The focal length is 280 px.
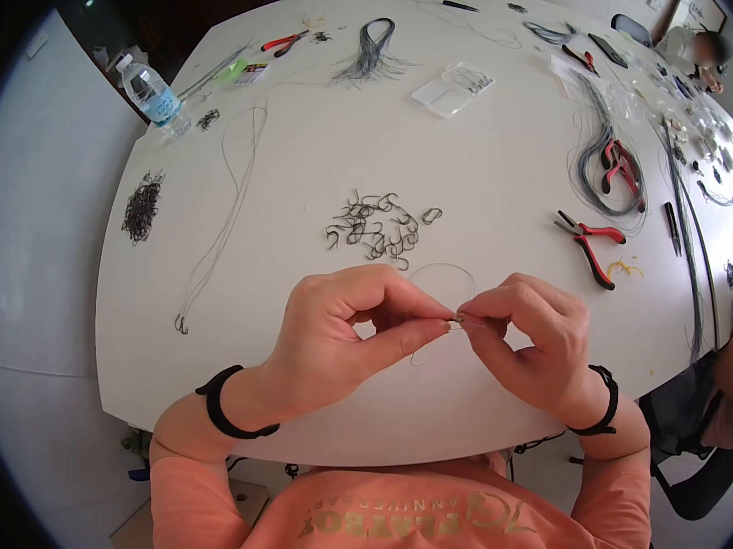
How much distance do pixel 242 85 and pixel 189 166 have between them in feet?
0.65

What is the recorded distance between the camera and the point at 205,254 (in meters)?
0.33

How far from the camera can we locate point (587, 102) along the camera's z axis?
0.32 m

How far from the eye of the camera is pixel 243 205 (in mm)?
337

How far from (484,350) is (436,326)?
38 mm

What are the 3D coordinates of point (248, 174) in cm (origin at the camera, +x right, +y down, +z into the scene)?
(-16.6, -13.7, 34.8)

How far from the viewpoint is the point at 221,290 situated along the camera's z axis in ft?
1.03

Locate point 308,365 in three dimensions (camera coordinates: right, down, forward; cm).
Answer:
(-3.2, 5.0, 14.7)

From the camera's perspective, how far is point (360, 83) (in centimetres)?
36.3

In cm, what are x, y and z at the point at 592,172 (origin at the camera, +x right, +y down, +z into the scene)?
(32.6, -15.2, 29.1)

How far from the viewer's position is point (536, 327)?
13.0 cm

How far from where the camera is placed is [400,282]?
153mm

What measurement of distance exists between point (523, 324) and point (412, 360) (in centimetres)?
10.7

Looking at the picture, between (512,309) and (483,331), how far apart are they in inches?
1.08

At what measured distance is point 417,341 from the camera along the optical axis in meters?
0.15

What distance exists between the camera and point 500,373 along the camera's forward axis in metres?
0.16

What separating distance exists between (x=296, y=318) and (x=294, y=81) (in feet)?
1.43
